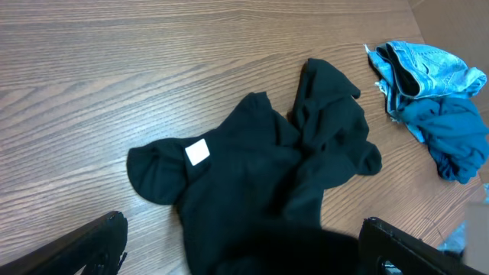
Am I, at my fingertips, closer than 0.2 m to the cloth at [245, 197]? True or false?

False.

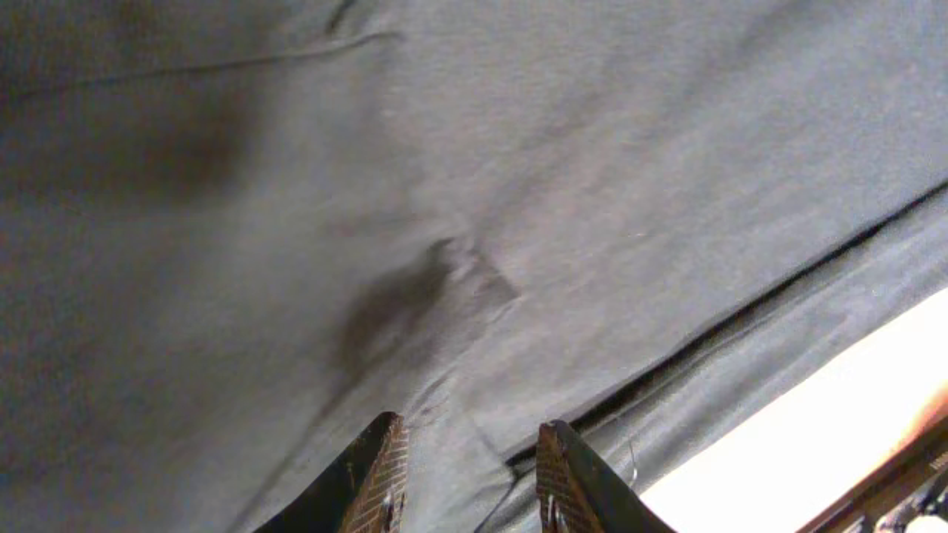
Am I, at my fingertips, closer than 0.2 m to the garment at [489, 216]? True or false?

True.

